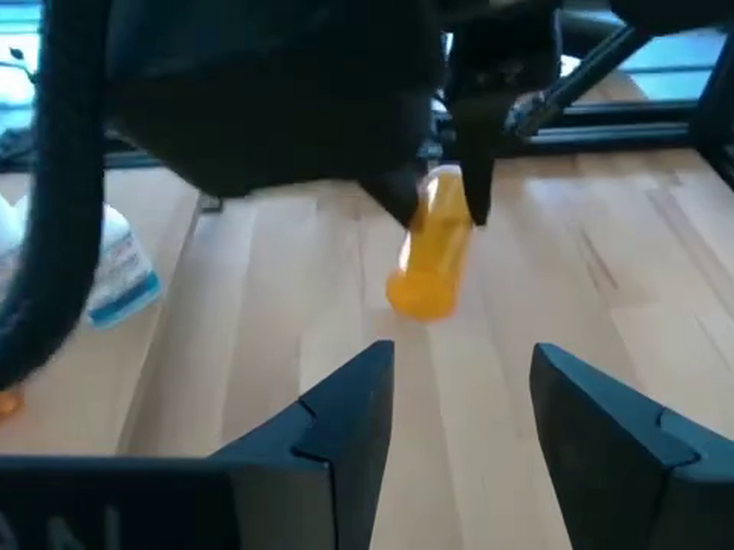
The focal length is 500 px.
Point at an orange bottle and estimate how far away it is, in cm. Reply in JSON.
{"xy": [424, 281], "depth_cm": 17.2}
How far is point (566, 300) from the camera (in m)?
0.411
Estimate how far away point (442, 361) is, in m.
0.365
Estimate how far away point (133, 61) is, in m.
0.071
